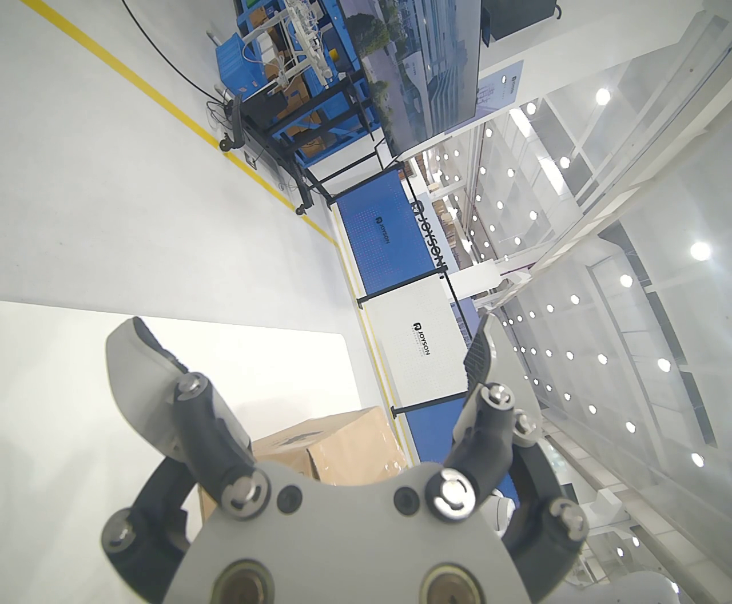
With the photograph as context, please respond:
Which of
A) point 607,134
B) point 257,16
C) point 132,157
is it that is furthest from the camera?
point 607,134

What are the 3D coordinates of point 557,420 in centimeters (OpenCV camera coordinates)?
(560.3, 307.2, 711.5)

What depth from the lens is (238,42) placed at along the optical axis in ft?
7.55

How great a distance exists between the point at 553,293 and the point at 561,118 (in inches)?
175.53

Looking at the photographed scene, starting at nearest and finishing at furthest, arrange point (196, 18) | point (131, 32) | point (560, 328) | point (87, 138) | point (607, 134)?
point (87, 138), point (131, 32), point (196, 18), point (607, 134), point (560, 328)

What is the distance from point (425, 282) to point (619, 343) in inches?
221.94

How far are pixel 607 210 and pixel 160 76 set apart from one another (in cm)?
649.0

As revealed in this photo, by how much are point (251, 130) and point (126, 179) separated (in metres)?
1.29

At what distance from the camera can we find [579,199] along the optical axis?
4.98 metres

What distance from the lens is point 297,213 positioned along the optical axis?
2593mm

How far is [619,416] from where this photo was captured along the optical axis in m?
5.81

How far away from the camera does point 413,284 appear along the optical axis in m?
3.09

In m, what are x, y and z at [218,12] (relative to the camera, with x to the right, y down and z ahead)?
(-1.434, -3.222, 2.713)

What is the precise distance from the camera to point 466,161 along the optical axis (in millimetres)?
6327

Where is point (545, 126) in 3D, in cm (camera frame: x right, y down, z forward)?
(338.6, -312.0, 449.4)

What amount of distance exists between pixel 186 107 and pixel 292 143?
106.8 centimetres

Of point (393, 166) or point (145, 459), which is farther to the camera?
point (393, 166)

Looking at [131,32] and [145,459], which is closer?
[145,459]

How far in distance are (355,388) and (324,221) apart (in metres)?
2.73

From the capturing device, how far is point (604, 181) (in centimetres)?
429.5

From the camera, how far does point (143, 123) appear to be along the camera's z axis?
1.26 m

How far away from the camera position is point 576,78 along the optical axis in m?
2.16

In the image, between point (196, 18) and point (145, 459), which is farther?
point (196, 18)
